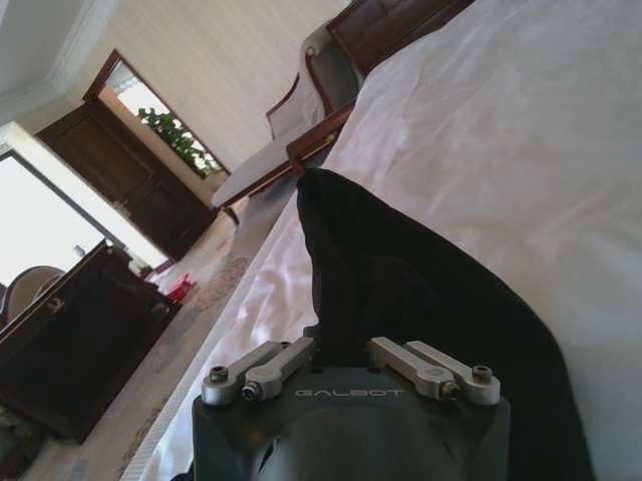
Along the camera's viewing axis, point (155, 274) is 4.92 m out.
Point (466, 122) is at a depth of 0.59 m.
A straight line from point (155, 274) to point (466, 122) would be 4.91 m long.
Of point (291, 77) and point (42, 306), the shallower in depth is point (42, 306).
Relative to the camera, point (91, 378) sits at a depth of 2.69 m.
